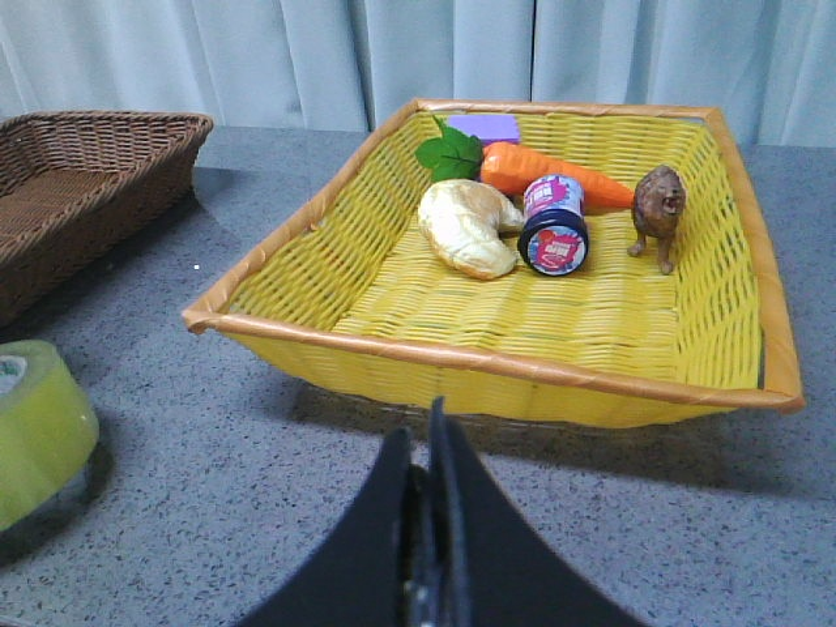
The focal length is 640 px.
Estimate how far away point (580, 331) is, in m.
0.41
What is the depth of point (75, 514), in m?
0.32
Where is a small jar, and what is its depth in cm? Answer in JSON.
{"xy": [553, 244], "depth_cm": 45.1}
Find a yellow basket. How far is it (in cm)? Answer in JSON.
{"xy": [344, 299], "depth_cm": 44.2}
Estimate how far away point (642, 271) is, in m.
0.47
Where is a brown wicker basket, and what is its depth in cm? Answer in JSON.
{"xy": [88, 176], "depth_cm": 66.7}
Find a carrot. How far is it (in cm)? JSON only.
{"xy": [512, 166], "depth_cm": 51.1}
